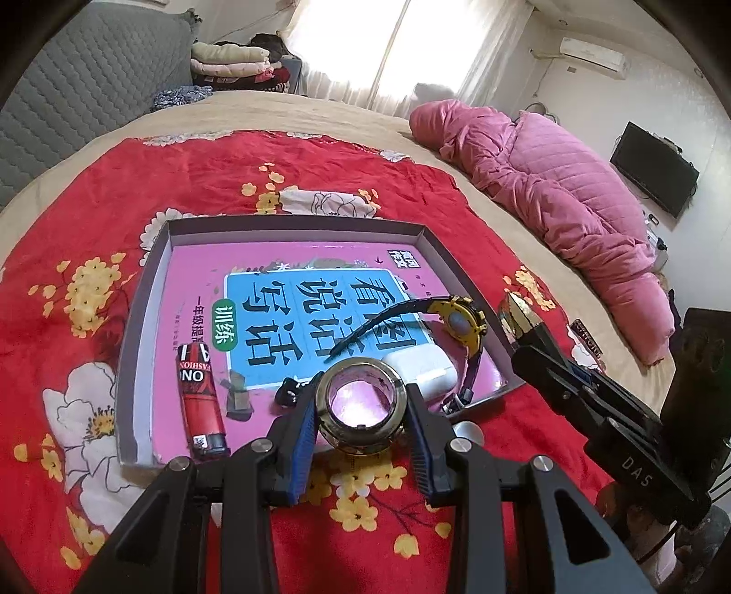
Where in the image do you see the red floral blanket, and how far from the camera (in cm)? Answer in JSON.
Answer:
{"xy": [347, 183], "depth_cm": 43.3}

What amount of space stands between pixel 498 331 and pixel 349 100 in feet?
9.21

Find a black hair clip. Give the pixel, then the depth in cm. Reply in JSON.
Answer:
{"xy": [287, 392], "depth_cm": 16.6}

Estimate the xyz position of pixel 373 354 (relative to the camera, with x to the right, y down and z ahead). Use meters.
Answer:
(0.009, 0.028, 0.219)

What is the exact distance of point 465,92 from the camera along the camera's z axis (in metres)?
2.08

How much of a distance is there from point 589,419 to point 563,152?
3.344ft

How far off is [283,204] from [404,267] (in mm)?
175

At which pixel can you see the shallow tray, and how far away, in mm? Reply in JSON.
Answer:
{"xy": [293, 226], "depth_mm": 279}

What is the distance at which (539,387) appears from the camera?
0.424 feet

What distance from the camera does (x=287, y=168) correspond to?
1.269 ft

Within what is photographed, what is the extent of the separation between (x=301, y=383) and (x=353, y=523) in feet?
0.33

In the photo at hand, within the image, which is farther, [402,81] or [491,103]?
[491,103]

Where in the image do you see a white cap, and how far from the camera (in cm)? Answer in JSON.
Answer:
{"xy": [467, 430], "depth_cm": 15.6}

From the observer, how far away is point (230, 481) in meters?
0.06

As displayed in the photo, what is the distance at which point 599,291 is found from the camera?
1.782ft

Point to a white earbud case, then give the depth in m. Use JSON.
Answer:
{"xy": [432, 371], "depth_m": 0.196}

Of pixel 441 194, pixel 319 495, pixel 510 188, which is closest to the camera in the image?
pixel 319 495

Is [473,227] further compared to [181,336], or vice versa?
[473,227]

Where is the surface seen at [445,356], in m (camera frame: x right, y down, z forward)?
(0.065, 0.029, 0.211)

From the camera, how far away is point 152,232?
0.753ft

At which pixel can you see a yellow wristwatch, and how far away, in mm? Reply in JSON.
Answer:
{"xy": [459, 322], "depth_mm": 240}

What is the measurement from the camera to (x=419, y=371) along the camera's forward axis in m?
0.19

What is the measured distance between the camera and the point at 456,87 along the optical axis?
204.7 centimetres
